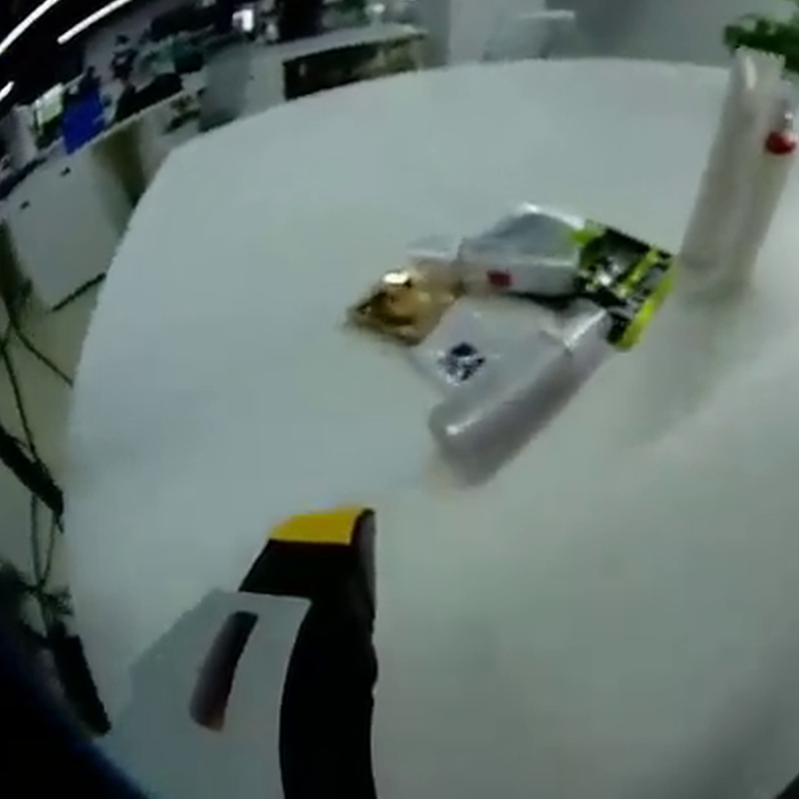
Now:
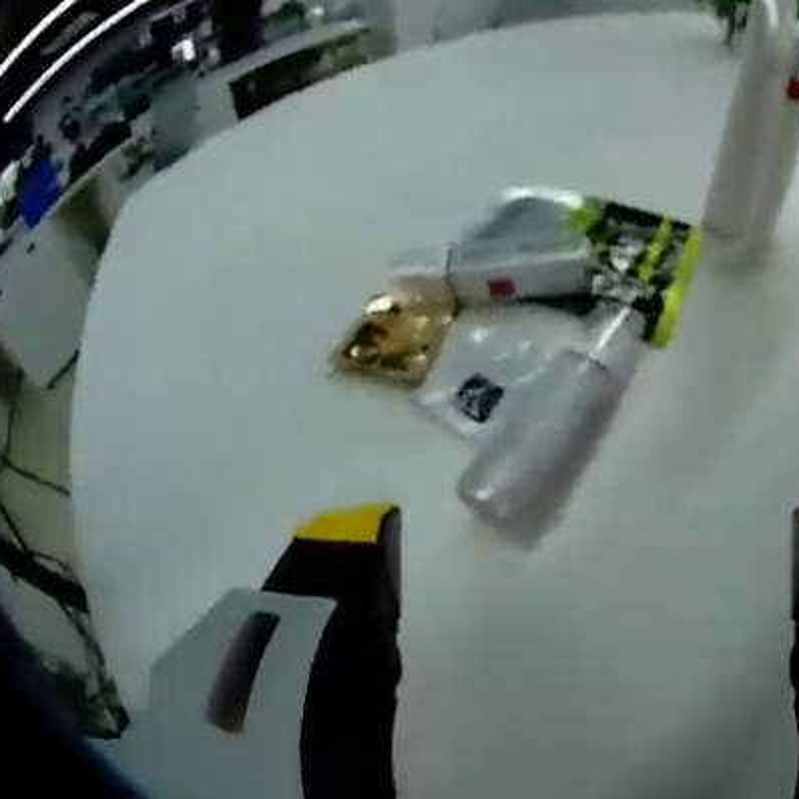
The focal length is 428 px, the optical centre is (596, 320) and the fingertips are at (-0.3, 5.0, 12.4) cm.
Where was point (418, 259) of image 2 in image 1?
[434, 245]
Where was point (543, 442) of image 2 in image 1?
[506, 398]
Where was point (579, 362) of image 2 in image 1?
[552, 349]
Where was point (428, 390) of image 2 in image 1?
[423, 349]
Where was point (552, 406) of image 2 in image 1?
[519, 372]
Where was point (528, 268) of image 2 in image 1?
[526, 267]
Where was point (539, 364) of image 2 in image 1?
[518, 345]
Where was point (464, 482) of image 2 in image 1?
[436, 417]
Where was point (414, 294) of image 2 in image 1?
[426, 273]
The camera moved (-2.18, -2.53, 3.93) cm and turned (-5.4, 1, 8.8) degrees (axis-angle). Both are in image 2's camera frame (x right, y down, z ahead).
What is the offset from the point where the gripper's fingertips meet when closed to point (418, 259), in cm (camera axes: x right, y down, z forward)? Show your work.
Match in image 1: (434, 245)
Lens distortion: small
Corrected for the turn = (434, 245) rotated by (5.4, -1, -8.8) degrees = (409, 229)
Shift in y = 229 - 259 = -30 px
Pixels from centre = 229 - 320 = -91 px
Depth = (focal length * move down - pixels from centre * move ahead) / shift = (428 * (-2.53) - (-91) * 3.93) / (-30) = (-1082.84 - (-357.63)) / (-30) = -725.21 / (-30) = 24.2 cm
Right of the camera ~ -10.7 cm
Down from the camera ~ -3.6 cm
From the fingertips = (right, down, depth) - fingertips = (-10.7, -3.6, 24.2) - (-0.3, 5.0, 12.4) = (-10.4, -8.6, 11.8) cm
If I closed now, would that point be between the fingertips? no
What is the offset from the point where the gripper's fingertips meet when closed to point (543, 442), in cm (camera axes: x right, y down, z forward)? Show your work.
Match in image 1: (506, 398)
Lens distortion: small
Corrected for the turn = (506, 398) rotated by (5.4, -1, -8.8) degrees = (509, 370)
Shift in y = 370 - 442 = -72 px
Pixels from centre = 370 - 320 = 50 px
Depth = (focal length * move down - pixels from centre * move ahead) / shift = (428 * (-2.53) - 50 * 3.93) / (-72) = (-1082.84 - 196.5) / (-72) = -1279.34 / (-72) = 17.8 cm
Right of the camera ~ -2.3 cm
Down from the camera ~ 5.3 cm
From the fingertips = (right, down, depth) - fingertips = (-2.3, 5.3, 17.8) - (-0.3, 5.0, 12.4) = (-2.0, 0.3, 5.4) cm
If I closed now, would that point be between the fingertips? no
